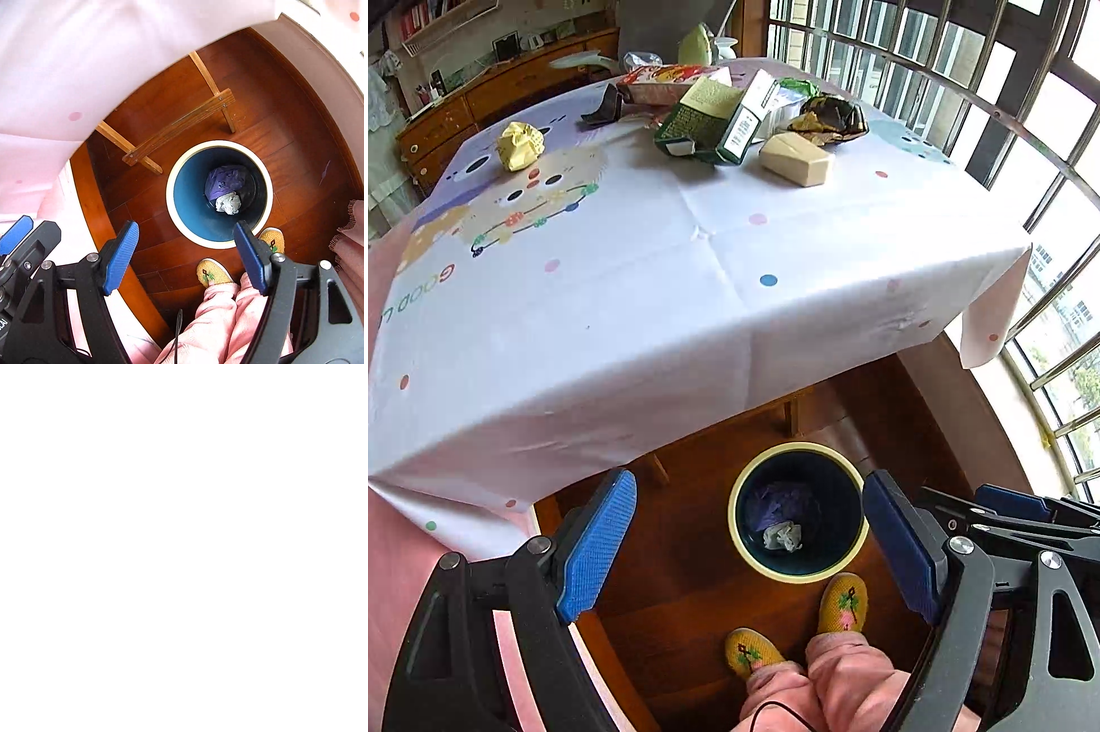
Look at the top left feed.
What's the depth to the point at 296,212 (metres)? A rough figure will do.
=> Estimated at 0.53 metres.
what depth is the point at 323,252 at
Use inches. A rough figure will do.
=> I'd estimate 19 inches.
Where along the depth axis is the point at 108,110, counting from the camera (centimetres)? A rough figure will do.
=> Estimated at 14 centimetres.
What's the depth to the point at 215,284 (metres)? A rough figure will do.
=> The camera is 0.59 metres from the point at 215,284.
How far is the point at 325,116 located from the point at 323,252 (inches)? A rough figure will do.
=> It's about 21 inches.
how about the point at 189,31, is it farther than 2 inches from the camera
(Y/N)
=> Y
